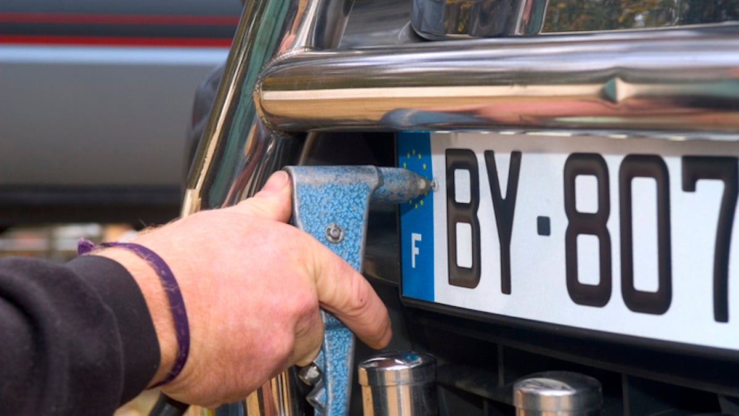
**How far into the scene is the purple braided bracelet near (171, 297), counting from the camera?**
68.2 centimeters, roughly.

